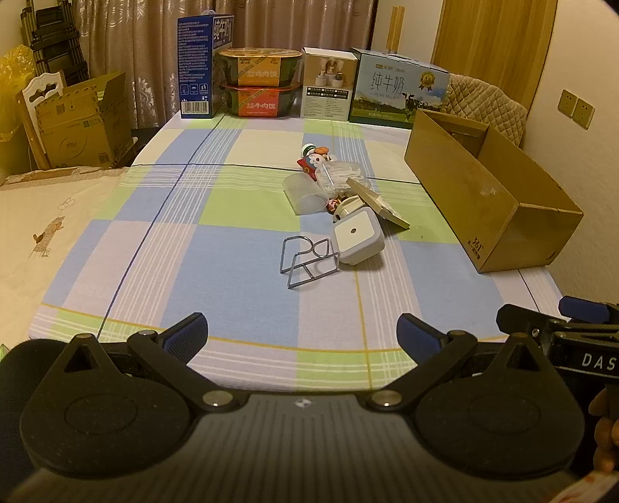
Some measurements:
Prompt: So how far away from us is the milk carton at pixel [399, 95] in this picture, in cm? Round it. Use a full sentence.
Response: Relative to the camera, the milk carton at pixel [399, 95] sits at a depth of 66 cm.

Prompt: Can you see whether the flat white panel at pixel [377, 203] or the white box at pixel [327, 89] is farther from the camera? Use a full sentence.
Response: Of the pair the flat white panel at pixel [377, 203] and the white box at pixel [327, 89], the one farther out is the white box.

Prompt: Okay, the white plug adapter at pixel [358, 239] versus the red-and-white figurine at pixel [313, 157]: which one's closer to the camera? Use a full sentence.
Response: Weighing the white plug adapter at pixel [358, 239] against the red-and-white figurine at pixel [313, 157] for camera distance, the nearer is the white plug adapter.

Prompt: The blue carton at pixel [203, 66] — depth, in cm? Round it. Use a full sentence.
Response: The blue carton at pixel [203, 66] appears at a camera distance of 56 cm.

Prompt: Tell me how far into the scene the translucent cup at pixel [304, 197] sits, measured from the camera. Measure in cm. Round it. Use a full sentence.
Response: Relative to the camera, the translucent cup at pixel [304, 197] sits at a depth of 43 cm.

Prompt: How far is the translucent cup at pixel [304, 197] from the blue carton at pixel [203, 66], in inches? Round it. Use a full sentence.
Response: The actual distance between the translucent cup at pixel [304, 197] and the blue carton at pixel [203, 66] is close to 17 in.

